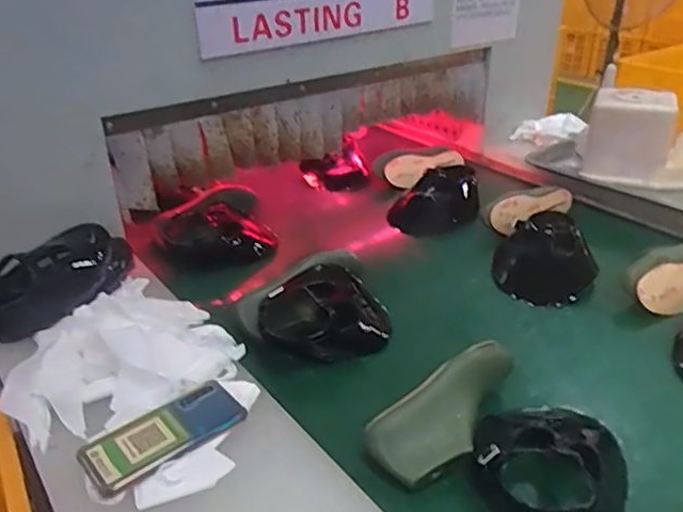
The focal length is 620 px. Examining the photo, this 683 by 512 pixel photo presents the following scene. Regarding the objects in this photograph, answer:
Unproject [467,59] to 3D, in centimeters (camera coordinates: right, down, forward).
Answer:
(27.5, -42.8, 134.0)

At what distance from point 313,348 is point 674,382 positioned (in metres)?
0.480

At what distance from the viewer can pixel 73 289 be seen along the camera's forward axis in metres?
0.875

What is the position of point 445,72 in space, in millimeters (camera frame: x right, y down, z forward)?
(222, -393, 1319)

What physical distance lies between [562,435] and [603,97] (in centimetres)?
81.1

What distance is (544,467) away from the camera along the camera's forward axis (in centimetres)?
65.6

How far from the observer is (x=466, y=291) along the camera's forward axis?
0.995 m

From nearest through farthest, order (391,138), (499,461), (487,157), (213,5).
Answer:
(499,461), (213,5), (487,157), (391,138)

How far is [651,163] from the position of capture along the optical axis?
1204 millimetres

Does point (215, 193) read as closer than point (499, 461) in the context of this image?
No

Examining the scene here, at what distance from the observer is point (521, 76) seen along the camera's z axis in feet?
4.771

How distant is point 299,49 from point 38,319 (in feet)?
2.044

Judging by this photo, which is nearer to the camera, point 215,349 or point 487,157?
point 215,349

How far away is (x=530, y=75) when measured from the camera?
1.462 metres

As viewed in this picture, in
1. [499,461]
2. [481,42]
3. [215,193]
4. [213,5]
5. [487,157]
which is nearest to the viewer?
[499,461]

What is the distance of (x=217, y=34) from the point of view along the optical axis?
3.316ft

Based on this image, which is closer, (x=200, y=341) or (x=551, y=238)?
(x=200, y=341)

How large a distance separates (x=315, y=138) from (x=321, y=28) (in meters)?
0.218

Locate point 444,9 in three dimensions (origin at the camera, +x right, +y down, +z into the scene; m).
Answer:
(0.205, -0.492, 1.229)

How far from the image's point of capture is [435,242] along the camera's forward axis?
1156 mm

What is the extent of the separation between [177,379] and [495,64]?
1038 mm

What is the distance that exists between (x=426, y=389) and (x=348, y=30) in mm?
699

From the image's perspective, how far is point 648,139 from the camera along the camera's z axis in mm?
1190
